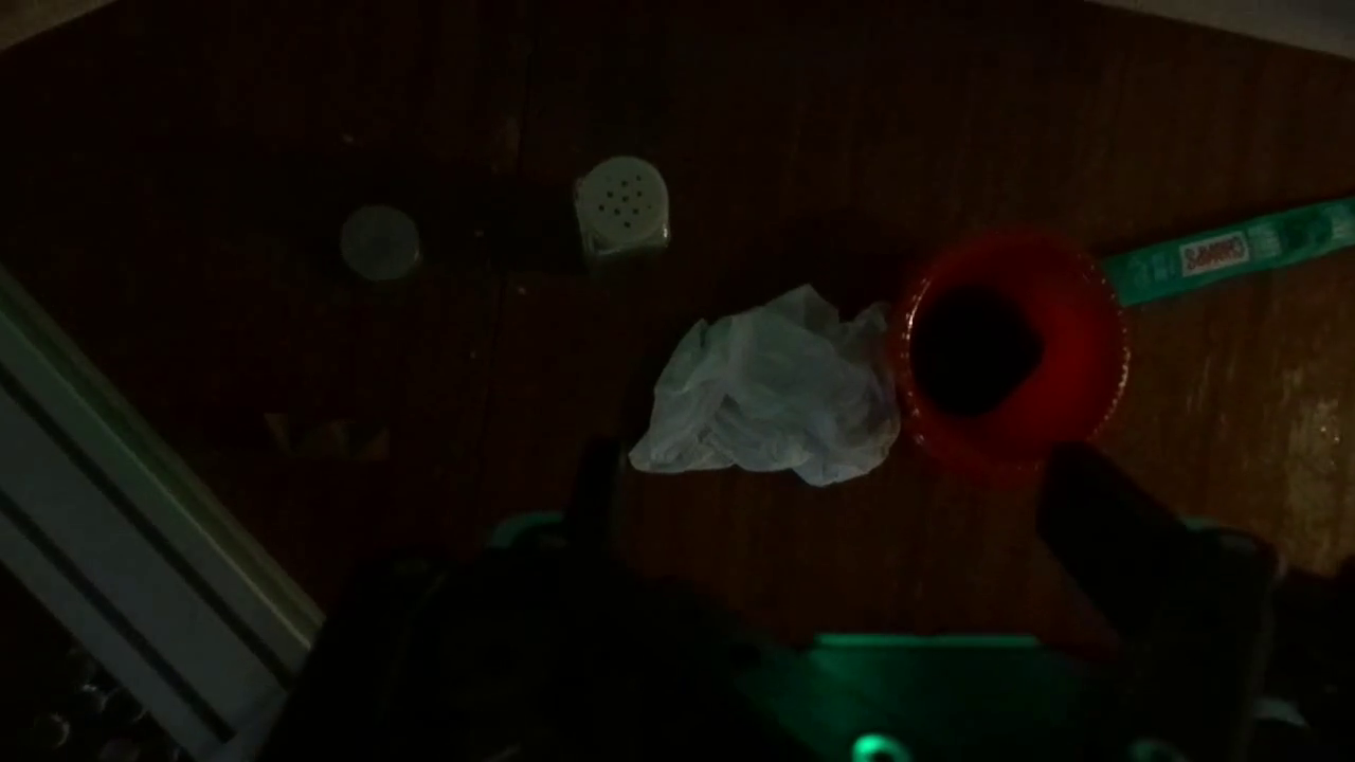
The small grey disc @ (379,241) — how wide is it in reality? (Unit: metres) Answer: 0.043m
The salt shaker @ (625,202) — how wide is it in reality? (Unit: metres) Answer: 0.044m
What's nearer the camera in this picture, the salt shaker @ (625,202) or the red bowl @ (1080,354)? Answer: the salt shaker
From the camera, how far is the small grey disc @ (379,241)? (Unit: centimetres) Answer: 43.8cm
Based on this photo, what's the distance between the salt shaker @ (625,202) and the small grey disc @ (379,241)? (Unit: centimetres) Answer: 16.4cm
